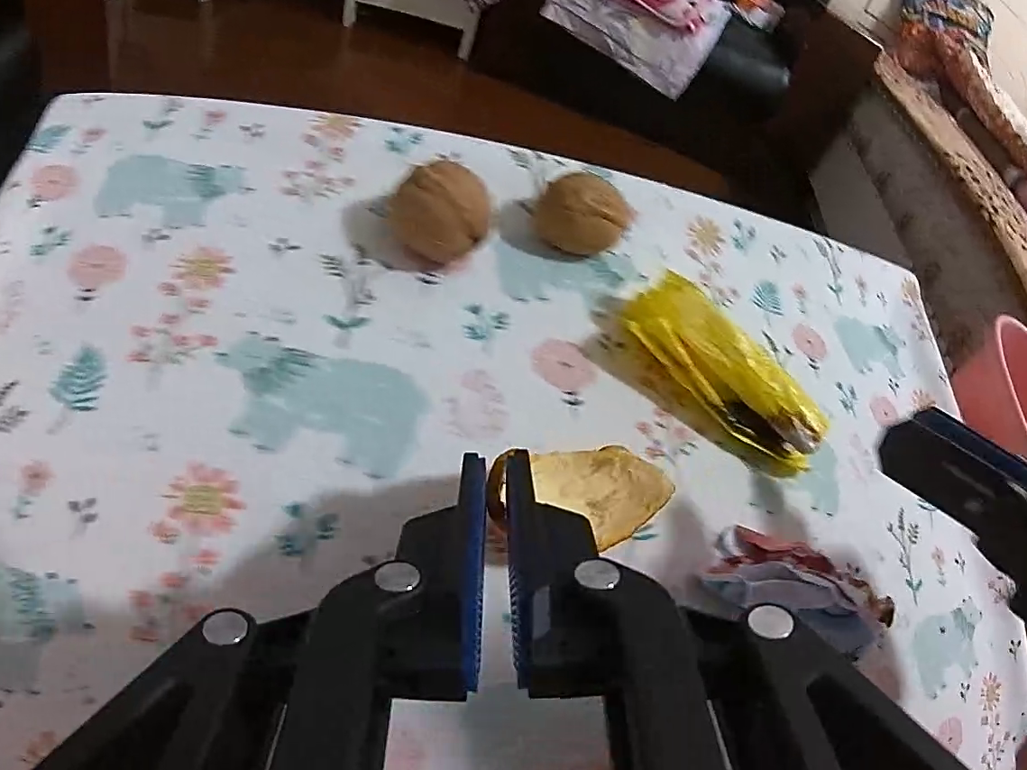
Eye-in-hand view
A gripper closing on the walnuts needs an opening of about 37 mm.
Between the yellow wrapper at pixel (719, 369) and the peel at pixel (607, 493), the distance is 70 mm.
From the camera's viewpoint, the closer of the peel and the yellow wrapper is the peel.
